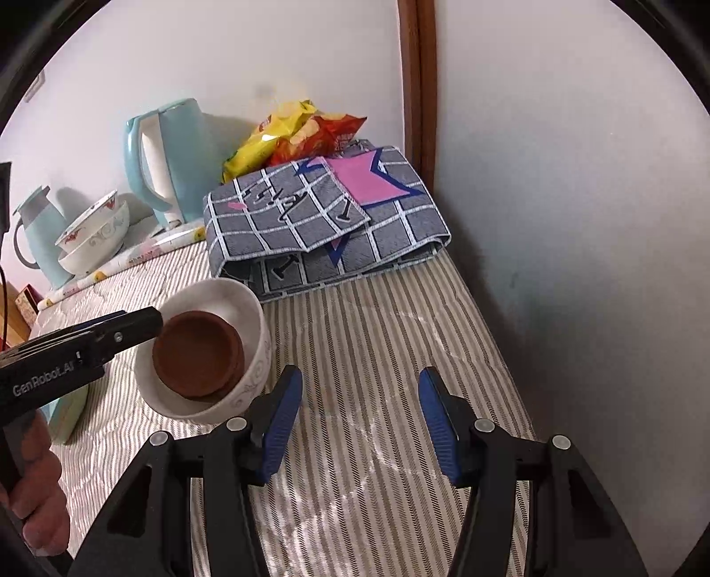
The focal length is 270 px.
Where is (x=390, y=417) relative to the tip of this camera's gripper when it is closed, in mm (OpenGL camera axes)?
(21, -48, -61)

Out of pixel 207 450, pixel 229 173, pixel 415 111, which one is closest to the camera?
pixel 207 450

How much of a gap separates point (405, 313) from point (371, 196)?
0.451 ft

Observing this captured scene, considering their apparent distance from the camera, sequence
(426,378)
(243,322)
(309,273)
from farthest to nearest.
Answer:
(309,273) → (243,322) → (426,378)

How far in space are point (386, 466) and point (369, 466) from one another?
0.45 inches

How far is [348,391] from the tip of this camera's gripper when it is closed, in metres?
0.082

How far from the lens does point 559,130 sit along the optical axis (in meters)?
0.180

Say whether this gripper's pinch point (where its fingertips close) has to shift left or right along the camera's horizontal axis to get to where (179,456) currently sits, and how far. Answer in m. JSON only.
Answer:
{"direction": "left", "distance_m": 0.056}

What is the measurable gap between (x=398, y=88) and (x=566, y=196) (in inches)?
15.29

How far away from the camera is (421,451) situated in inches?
6.73

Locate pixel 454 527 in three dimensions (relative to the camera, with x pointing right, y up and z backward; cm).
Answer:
(6.4, -15.5, -13.2)

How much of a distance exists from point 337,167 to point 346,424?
0.904ft

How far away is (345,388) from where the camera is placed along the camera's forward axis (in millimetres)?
206

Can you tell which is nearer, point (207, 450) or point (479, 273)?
point (207, 450)

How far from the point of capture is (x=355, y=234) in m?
0.286

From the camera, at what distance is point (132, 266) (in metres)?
0.333

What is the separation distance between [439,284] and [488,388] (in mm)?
114

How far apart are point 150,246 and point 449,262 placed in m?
0.419

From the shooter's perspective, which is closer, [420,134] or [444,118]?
[444,118]

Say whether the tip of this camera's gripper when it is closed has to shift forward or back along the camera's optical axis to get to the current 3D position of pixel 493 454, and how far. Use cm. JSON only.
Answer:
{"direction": "back", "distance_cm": 6.7}

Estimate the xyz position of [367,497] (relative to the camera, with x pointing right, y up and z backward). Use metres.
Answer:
(0.005, -0.133, -0.153)

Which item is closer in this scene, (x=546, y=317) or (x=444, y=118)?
(x=546, y=317)

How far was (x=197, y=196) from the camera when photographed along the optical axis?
0.337 m

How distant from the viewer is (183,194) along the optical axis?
0.321 m

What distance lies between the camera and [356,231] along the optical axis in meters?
0.286

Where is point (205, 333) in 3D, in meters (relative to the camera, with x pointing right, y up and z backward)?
(-0.124, -0.025, -0.192)

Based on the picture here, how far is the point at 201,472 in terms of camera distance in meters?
0.060
